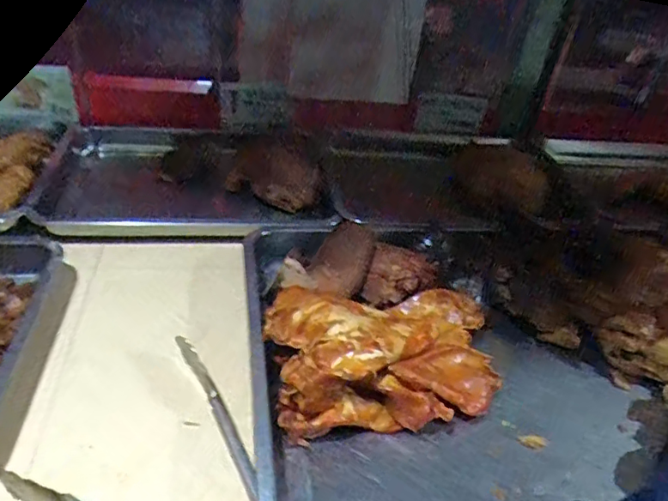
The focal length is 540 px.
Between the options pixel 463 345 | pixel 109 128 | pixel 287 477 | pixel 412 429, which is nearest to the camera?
pixel 287 477

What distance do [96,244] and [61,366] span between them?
0.179 meters

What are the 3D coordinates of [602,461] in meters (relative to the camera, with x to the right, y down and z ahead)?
(0.237, 0.187, 0.476)

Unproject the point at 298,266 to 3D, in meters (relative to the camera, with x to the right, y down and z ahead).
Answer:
(-0.036, 0.016, 0.547)

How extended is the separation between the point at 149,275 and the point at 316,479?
1.001 ft

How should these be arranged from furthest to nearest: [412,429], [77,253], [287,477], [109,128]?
1. [109,128]
2. [77,253]
3. [412,429]
4. [287,477]

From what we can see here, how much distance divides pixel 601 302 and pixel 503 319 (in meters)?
0.122

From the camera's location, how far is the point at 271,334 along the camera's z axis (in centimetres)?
48.1

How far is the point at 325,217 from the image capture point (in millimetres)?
692

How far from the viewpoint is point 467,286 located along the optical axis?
585mm

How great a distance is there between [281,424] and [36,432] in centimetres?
20.2

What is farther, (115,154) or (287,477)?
(115,154)

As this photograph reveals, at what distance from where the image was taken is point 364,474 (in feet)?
1.408

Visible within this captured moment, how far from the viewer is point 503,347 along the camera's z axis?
21.98 inches

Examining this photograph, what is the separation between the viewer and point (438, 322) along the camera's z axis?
53.2cm

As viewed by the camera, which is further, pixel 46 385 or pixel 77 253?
pixel 77 253

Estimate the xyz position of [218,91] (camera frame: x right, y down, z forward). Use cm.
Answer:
(-18.0, -24.9, 84.0)

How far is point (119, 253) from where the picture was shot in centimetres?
62.4

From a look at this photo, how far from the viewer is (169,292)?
587 millimetres

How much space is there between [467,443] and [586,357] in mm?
187

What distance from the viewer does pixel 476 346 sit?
53.3 centimetres

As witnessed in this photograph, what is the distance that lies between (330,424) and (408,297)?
0.556 ft

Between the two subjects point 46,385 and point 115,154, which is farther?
point 115,154
